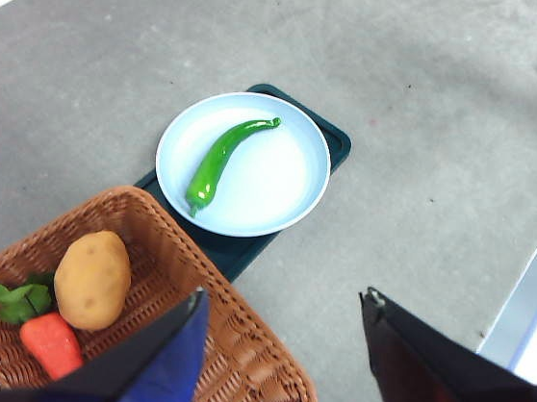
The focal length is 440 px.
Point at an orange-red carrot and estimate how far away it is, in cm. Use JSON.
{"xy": [46, 335], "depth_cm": 37.3}
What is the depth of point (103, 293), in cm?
38.7
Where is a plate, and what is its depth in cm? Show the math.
Position in the image: (273, 181)
Endpoints: (156, 164), (329, 164)
Apparent size = 329 - 156 = 173 px
True size ≈ 20.2 cm
Distance from the camera = focal length · true size / apparent size = 440 · 20.2 / 173 = 51.4 cm
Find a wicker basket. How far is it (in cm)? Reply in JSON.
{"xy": [254, 397], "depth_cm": 40.2}
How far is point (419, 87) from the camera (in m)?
0.611
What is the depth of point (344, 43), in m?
0.640
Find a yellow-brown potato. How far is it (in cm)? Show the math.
Position in the image: (93, 274)
Endpoints: (92, 234), (92, 329)
Apparent size = 329 - 234 = 95 px
True size ≈ 8.6 cm
Distance from the camera = focal length · true size / apparent size = 440 · 8.6 / 95 = 39.8 cm
